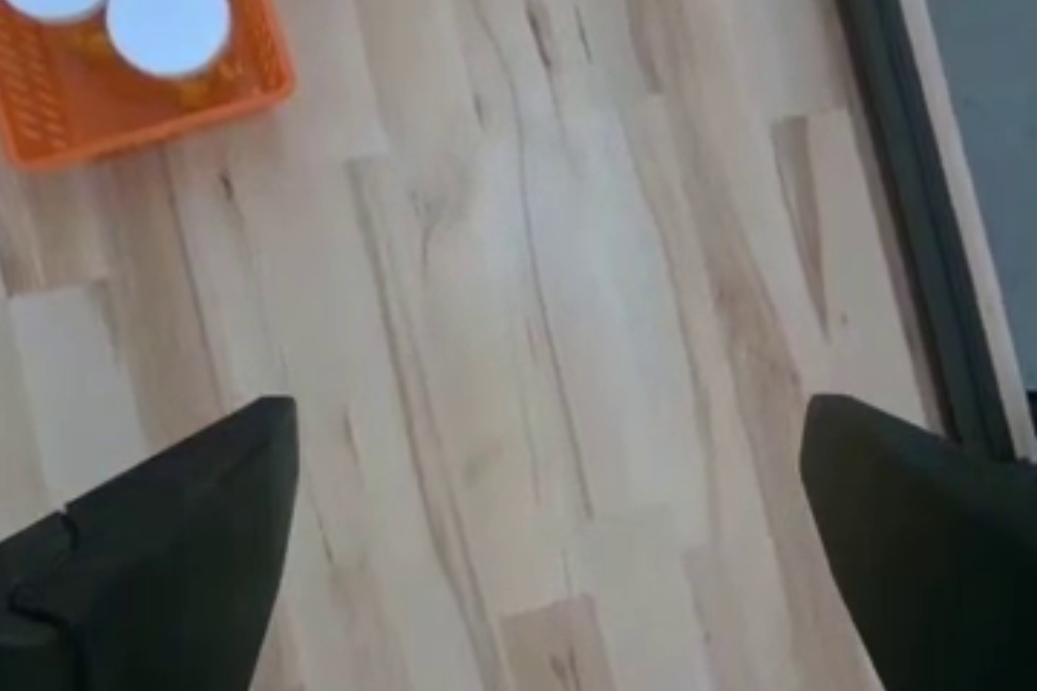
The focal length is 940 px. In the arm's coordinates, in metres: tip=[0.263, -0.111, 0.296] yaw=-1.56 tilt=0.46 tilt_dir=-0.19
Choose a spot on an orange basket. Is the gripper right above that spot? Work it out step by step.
Orange basket: at (79, 107)
Going straight down, the gripper lands at: (415, 376)
Gap right in the image ≈ -0.148 m
Gap up in the image ≈ 0.116 m
Image right, in the arm's axes = (cos(yaw), sin(yaw)) = (cos(-1.56), sin(-1.56)) = (0.011, -1.000)
Image up, in the arm's axes = (-sin(yaw), cos(yaw)) = (1.000, 0.011)
Move = gap right * image right + gap up * image up = -0.148 * (0.011, -1.000) + 0.116 * (1.000, 0.011) = (0.114, 0.149) m
Target = tip + move = (0.263, -0.111) + (0.114, 0.149) = (0.377, 0.038) m
Length of the move = sqrt(0.114^2 + 0.149^2) = 0.188 m
Lined up (within 0.02 m)? 0.188 >= 0.02, so no
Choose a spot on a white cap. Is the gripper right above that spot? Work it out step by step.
White cap: at (168, 7)
Going straight down, the gripper lands at: (415, 376)
Gap right in the image ≈ -0.097 m
Gap up in the image ≈ 0.138 m
Image right, in the arm's axes = (cos(yaw), sin(yaw)) = (cos(-1.56), sin(-1.56)) = (0.011, -1.000)
Image up, in the arm's axes = (-sin(yaw), cos(yaw)) = (1.000, 0.011)
Move = gap right * image right + gap up * image up = -0.097 * (0.011, -1.000) + 0.138 * (1.000, 0.011) = (0.137, 0.099) m
Target = tip + move = (0.263, -0.111) + (0.137, 0.099) = (0.400, -0.012) m
Length of the move = sqrt(0.137^2 + 0.099^2) = 0.169 m
Lined up (within 0.02 m)? 0.169 >= 0.02, so no
